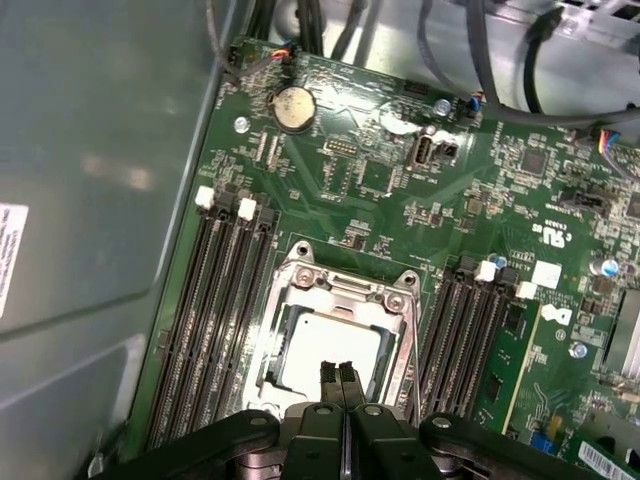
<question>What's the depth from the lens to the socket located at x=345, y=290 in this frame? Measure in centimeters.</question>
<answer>19.7 cm</answer>
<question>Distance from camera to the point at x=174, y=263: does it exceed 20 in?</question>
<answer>No</answer>
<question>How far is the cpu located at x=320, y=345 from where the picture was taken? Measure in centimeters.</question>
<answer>19.5 cm</answer>
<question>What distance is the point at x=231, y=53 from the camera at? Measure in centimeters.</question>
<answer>19.2 cm</answer>
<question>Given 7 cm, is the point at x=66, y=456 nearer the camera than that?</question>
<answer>No</answer>
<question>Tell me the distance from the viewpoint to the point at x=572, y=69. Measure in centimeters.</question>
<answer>21.2 cm</answer>
